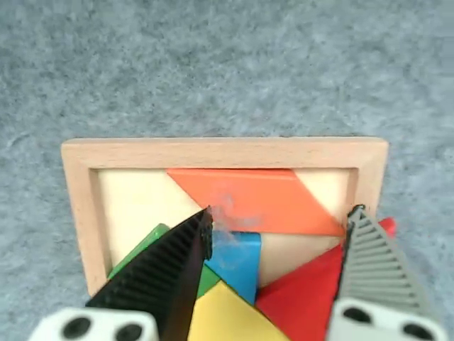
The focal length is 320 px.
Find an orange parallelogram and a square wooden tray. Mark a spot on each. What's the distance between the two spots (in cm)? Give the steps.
Orange parallelogram: at (255, 198), depth ≈ 12.5 cm
Square wooden tray: at (223, 153), depth ≈ 11.9 cm
Difference in the image plane ≈ 2.1 cm
Depth difference = 12.5 - 11.9 = 0.6 cm
Total distance = √(difference in the image plane² + depth difference²) = √(2.1² + 0.6²) = 2.2 cm
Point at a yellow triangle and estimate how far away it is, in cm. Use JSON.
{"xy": [227, 315], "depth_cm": 14.3}
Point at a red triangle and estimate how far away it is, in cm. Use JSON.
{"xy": [306, 299], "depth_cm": 13.8}
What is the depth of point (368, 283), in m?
0.081
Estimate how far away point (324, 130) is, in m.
0.123
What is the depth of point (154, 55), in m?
0.115
